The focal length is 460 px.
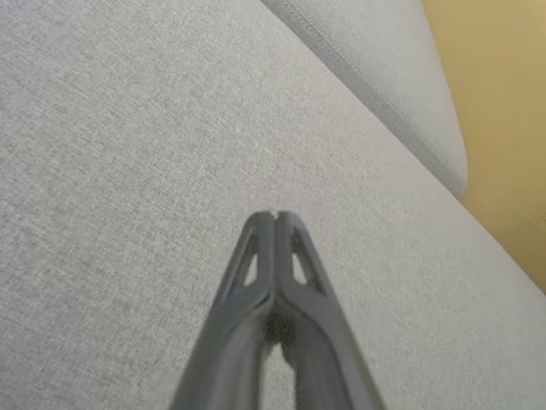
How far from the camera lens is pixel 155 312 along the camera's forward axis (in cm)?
18.1

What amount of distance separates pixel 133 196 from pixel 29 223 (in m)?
0.044

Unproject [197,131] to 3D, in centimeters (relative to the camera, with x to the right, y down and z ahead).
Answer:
(-4.0, -3.9, 24.1)

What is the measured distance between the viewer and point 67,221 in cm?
17.0

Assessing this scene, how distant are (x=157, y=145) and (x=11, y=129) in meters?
0.064

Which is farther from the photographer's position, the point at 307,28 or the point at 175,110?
the point at 307,28

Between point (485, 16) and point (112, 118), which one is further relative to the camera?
point (485, 16)

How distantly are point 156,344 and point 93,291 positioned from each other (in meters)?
0.032

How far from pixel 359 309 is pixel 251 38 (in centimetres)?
21.1

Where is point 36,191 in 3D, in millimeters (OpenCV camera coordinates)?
(-87, -5, 167)

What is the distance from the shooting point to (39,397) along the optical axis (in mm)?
144

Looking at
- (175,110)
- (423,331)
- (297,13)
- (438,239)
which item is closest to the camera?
(175,110)

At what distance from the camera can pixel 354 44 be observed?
0.634 m

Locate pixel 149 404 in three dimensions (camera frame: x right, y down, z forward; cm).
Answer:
(-4.5, 7.2, 16.6)

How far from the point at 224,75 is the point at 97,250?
0.153 metres

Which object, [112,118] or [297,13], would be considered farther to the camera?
[297,13]

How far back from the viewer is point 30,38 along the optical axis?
0.637 feet

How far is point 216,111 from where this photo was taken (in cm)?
26.1

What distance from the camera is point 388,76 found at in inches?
26.40

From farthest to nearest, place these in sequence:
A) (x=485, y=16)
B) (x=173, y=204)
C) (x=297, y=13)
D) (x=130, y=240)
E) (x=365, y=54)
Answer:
(x=485, y=16), (x=365, y=54), (x=297, y=13), (x=173, y=204), (x=130, y=240)

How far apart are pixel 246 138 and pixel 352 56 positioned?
1.366 feet

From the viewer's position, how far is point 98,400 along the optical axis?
15.5cm

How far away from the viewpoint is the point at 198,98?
10.03 inches
